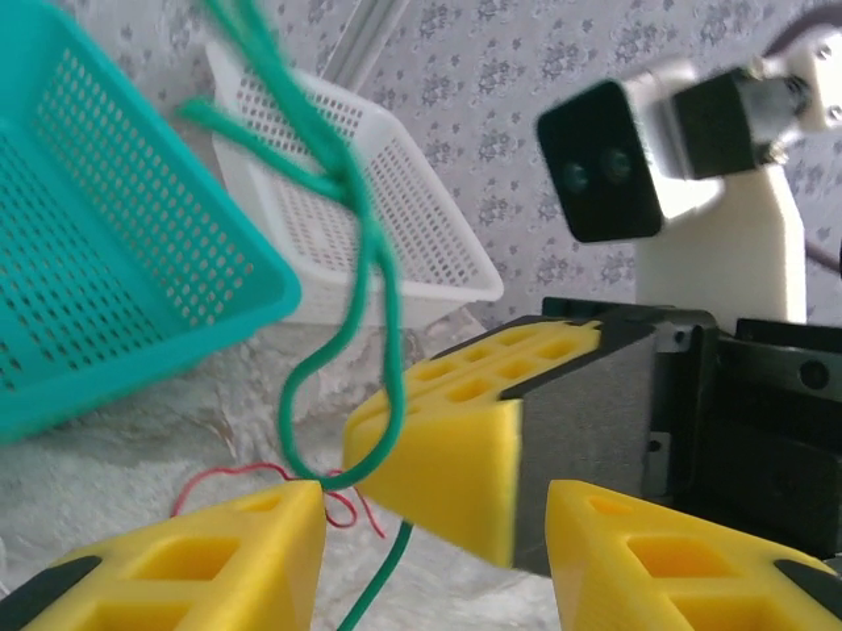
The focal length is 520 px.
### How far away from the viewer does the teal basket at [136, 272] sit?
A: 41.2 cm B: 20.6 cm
A: 41.2 cm

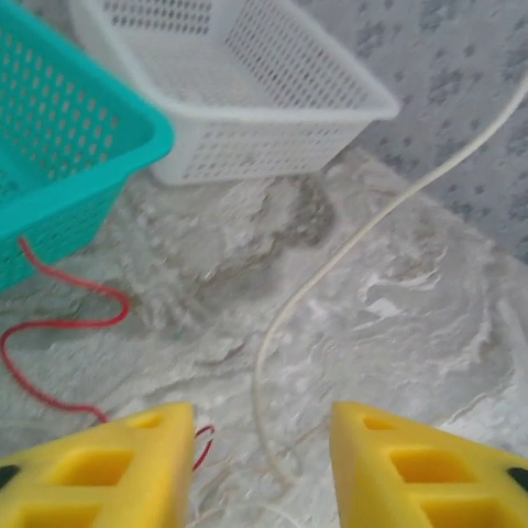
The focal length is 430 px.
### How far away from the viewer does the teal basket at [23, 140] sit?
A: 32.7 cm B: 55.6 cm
A: 32.7 cm

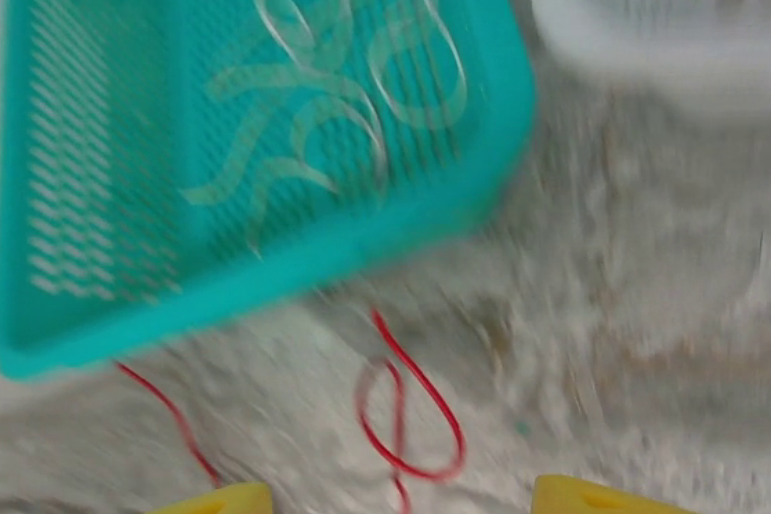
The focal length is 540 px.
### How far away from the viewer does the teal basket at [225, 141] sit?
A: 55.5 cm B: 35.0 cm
B: 35.0 cm

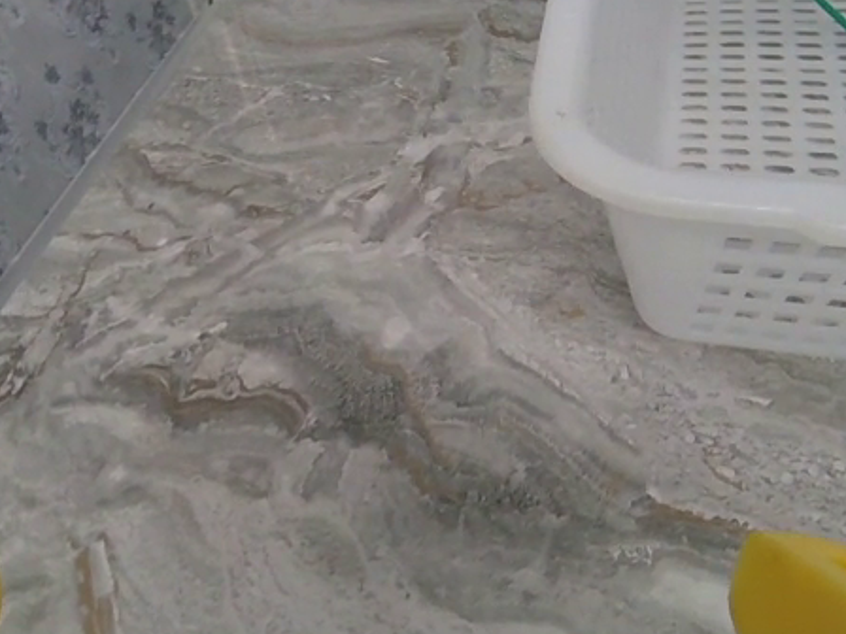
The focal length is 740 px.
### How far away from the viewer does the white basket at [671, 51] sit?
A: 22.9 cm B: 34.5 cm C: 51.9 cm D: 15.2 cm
B: 34.5 cm

